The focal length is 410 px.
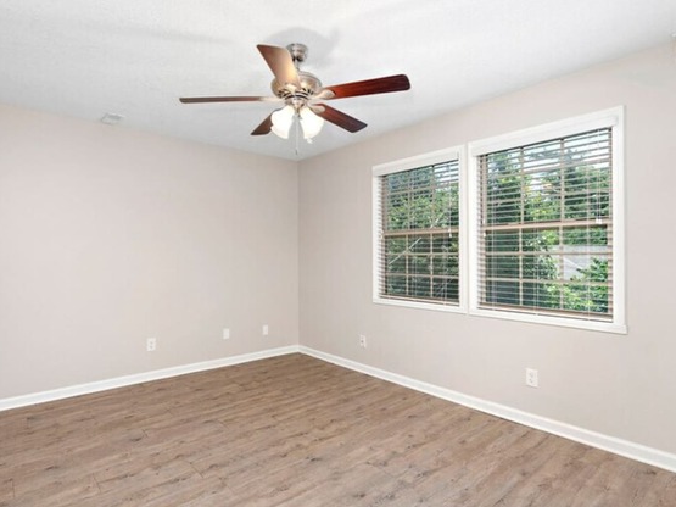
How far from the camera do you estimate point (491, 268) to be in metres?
3.50

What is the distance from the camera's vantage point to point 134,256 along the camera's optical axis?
3.98 m

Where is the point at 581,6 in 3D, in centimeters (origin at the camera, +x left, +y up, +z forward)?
(-124, 126, 217)

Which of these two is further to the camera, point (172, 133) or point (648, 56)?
point (172, 133)

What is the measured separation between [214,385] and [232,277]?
1287mm

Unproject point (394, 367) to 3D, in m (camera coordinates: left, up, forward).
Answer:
(-0.55, -1.14, 4.14)

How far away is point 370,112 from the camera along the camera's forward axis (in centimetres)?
360

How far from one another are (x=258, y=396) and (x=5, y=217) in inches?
103

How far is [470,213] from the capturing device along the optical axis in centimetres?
356

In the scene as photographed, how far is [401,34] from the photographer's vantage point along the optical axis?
2381 millimetres

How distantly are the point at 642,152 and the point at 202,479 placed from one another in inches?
130

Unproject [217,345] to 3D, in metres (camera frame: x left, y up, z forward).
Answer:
(1.38, -1.05, 4.59)

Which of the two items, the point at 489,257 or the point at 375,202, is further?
the point at 375,202

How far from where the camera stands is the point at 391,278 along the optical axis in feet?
14.2

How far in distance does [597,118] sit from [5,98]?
14.4 ft

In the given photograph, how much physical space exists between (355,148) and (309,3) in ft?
8.35

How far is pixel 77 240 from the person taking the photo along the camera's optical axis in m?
3.62

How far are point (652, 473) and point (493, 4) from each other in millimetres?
2780

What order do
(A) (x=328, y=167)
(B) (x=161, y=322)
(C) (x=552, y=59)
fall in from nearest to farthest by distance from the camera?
(C) (x=552, y=59), (B) (x=161, y=322), (A) (x=328, y=167)

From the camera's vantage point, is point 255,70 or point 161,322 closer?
point 255,70

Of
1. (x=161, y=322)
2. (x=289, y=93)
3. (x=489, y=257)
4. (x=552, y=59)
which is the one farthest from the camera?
(x=161, y=322)

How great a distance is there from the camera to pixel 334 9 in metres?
2.10

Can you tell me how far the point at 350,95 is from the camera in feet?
7.27
